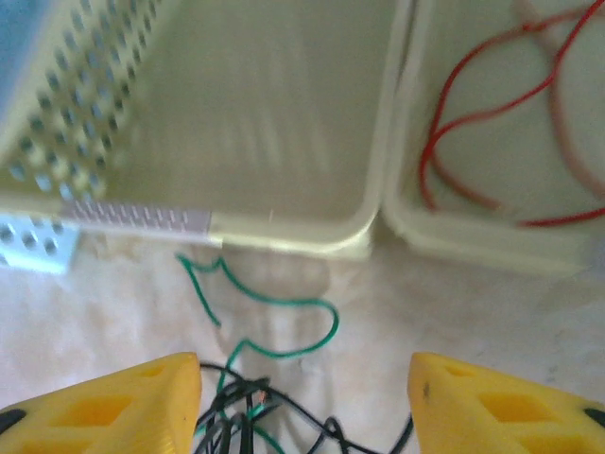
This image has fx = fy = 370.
What's the z-distance of the spot at <362, 426> from the camera?
A: 0.109 m
B: 0.188 m
C: 0.326 m
B
Let me know the depth of the spot at <173, 370>.
A: 0.079 m
B: 0.118 m
A
Which one is more in the foreground, the spot at <77, 38> or the spot at <411, 36>?
A: the spot at <411, 36>
B: the spot at <77, 38>
A
What's the depth of the spot at <301, 90> in this frame?
A: 0.407 m
B: 0.255 m
B
